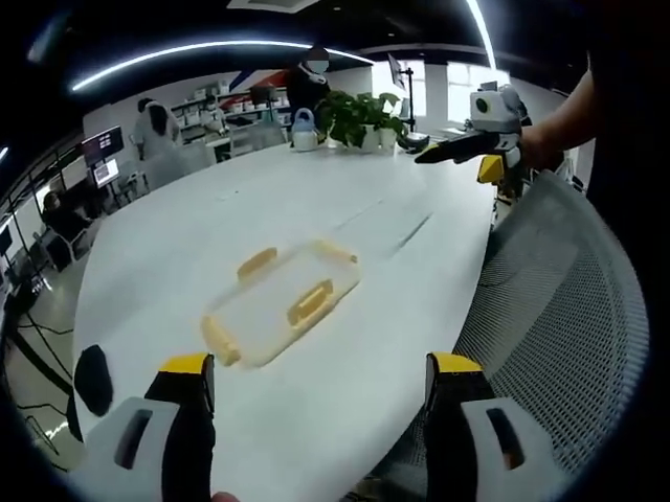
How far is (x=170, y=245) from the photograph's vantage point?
36.5 centimetres

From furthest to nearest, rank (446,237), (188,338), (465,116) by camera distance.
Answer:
(465,116)
(446,237)
(188,338)

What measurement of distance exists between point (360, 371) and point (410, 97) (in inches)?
99.49

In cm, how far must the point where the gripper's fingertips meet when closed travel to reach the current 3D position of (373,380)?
8.2

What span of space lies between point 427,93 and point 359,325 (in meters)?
6.078

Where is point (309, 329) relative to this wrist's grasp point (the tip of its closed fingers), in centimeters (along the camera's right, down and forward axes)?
(-1.8, 2.7, 8.9)

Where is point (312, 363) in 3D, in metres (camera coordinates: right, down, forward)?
(-0.016, 0.100, 0.183)

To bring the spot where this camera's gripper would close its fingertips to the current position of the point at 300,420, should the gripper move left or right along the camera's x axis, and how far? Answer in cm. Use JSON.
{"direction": "left", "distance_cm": 2.0}

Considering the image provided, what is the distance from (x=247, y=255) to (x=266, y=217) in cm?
12.6

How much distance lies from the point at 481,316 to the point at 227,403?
0.283m

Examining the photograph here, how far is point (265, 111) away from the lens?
383.5 centimetres

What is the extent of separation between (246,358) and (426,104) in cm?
606.3

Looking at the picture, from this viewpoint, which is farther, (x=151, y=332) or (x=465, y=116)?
(x=465, y=116)

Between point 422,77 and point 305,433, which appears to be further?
point 422,77

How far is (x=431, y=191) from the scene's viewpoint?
49.2 cm

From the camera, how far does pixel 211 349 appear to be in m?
0.192

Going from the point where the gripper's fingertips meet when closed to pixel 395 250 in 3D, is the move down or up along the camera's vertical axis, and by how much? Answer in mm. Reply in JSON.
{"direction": "up", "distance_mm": 54}

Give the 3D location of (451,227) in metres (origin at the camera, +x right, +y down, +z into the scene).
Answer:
(0.221, -0.046, 0.357)

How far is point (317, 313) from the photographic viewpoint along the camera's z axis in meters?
0.217

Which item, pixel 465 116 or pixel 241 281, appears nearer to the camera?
pixel 241 281

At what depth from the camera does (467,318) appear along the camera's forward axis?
0.209m

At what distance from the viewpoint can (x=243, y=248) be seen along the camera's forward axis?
1.110 feet

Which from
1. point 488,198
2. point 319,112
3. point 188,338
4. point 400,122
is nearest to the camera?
point 188,338

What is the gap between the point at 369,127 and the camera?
0.774 m

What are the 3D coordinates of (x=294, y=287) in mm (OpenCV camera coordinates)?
(-42, 41, 263)

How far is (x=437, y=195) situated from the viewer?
0.478 meters

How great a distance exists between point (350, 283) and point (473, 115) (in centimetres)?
32.1
